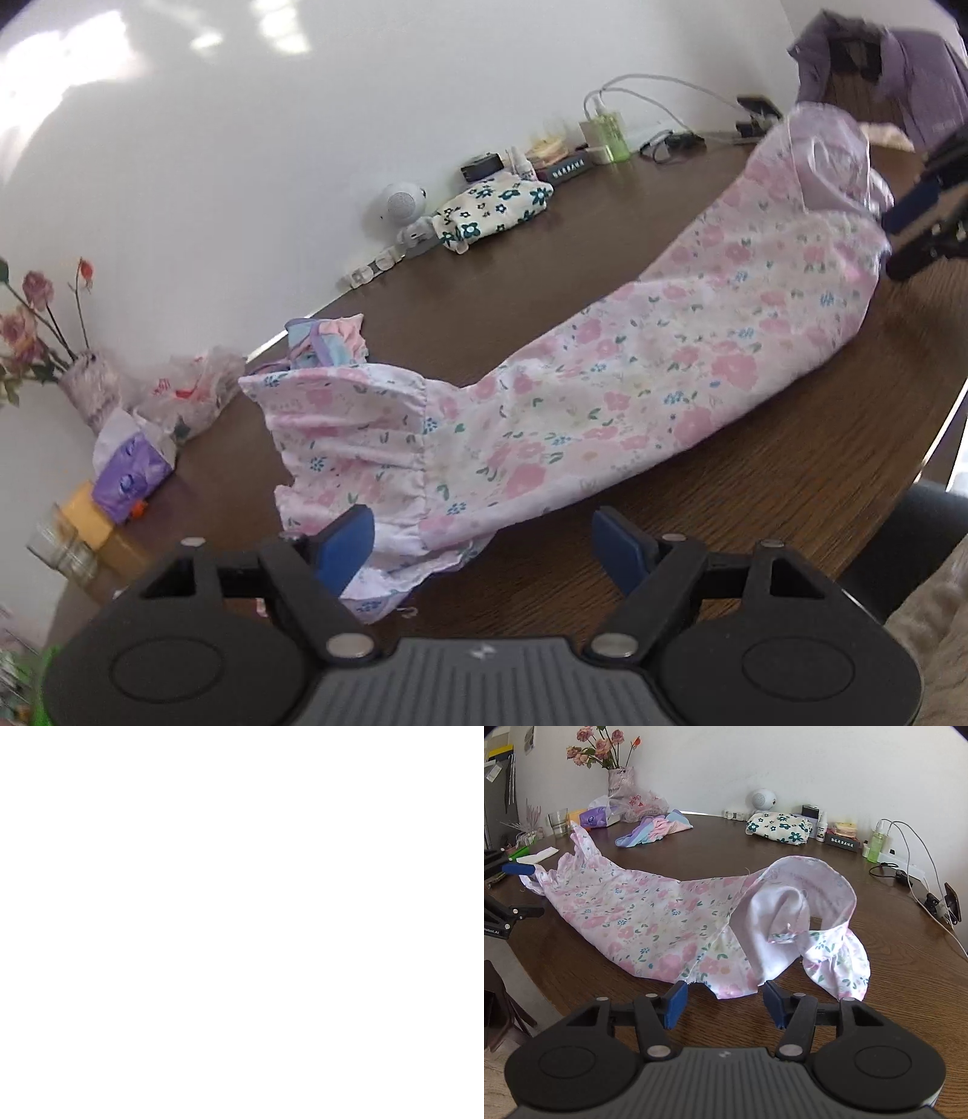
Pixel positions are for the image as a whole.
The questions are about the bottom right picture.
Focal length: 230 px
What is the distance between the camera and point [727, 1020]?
16.3 cm
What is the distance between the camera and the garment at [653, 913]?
24.3 cm
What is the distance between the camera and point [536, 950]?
20.2 cm
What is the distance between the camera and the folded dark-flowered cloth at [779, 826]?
52.0 cm
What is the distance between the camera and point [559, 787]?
110.2 cm
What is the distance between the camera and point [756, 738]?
56.2 cm
